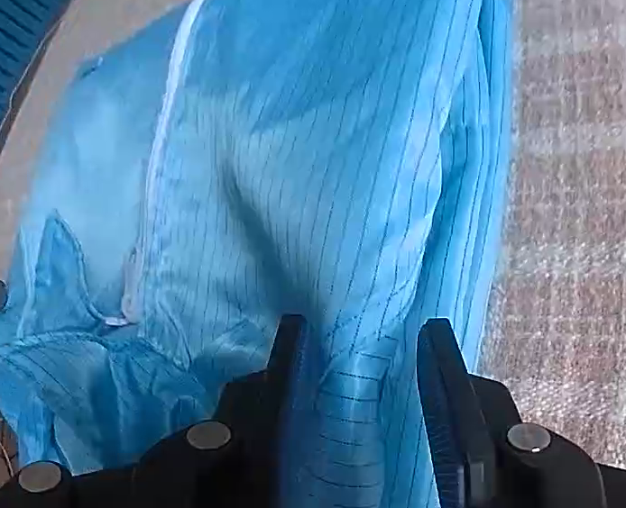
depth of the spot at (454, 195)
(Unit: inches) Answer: roughly 5.8in
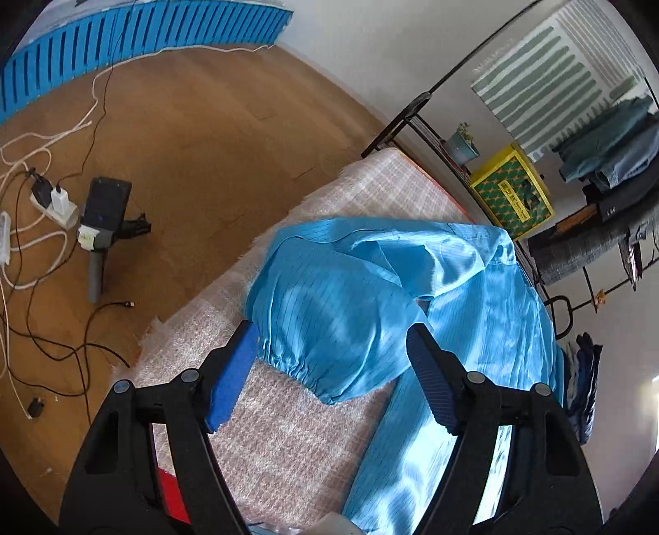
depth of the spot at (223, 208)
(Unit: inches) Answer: roughly 21.7in
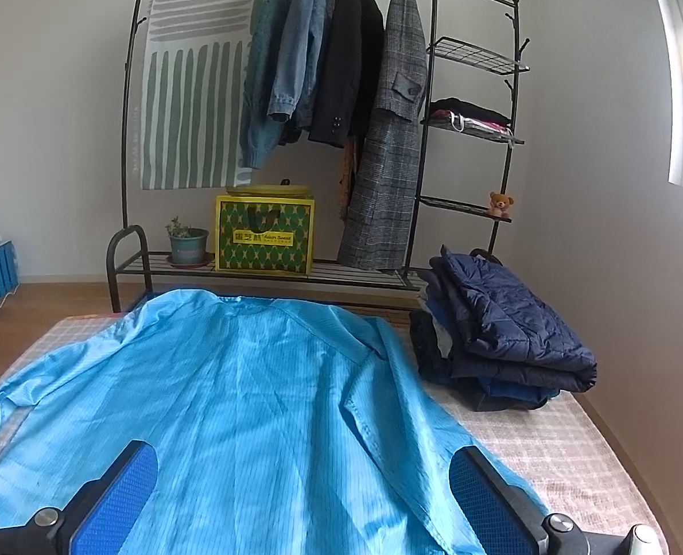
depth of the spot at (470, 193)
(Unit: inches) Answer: roughly 59.4in
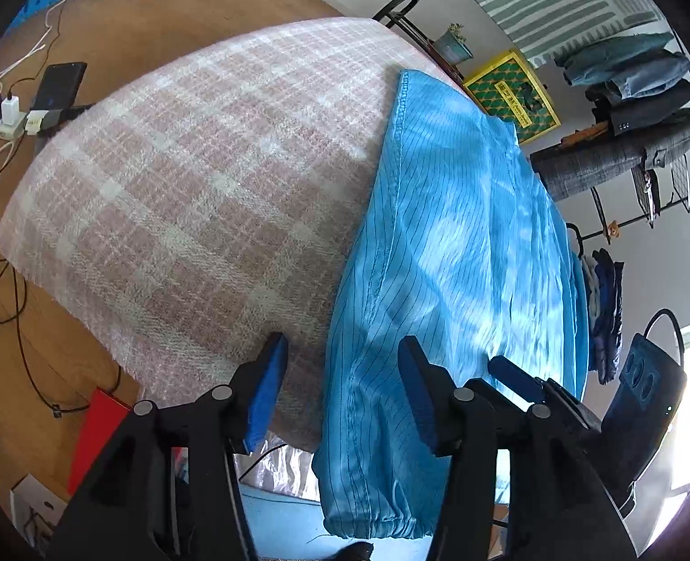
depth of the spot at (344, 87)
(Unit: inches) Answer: roughly 8.2in
